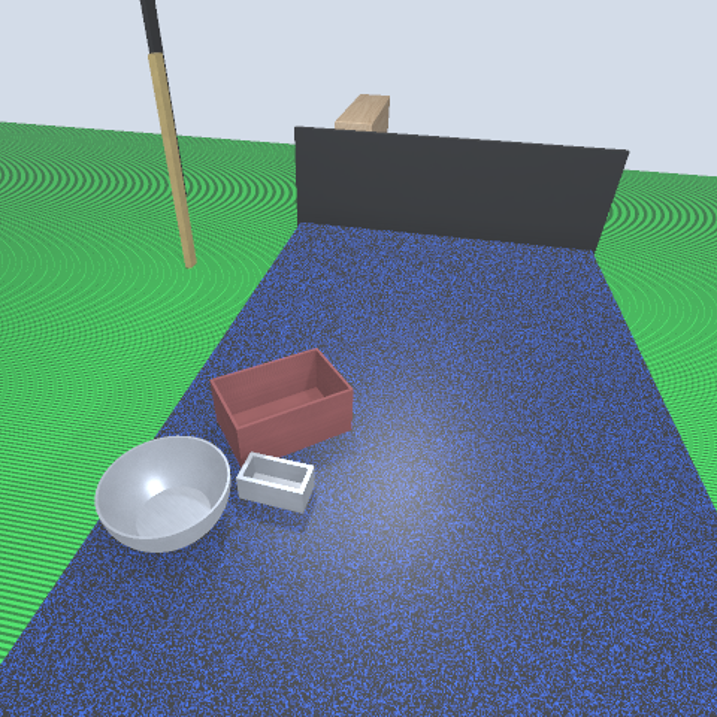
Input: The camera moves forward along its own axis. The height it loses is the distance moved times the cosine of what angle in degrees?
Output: 53 degrees
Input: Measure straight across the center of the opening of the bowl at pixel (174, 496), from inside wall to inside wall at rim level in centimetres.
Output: 17.3 centimeters
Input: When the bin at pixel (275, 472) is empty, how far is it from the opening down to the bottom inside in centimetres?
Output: 3.9 centimeters
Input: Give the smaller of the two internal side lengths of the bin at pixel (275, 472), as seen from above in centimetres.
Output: 4.1 centimeters
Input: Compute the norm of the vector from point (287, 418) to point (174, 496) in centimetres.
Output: 20.9 centimeters
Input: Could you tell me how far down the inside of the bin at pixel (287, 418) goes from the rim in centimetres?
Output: 9.0 centimeters
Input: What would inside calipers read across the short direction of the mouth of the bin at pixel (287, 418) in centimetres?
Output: 12.6 centimeters
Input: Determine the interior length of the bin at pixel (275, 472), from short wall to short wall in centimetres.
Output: 9.1 centimeters
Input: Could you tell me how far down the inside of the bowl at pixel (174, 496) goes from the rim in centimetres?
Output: 7.5 centimeters
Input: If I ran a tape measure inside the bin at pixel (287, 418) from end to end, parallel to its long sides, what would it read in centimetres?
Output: 19.5 centimeters
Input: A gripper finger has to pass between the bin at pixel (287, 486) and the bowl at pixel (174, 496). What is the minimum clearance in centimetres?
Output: 1.1 centimeters
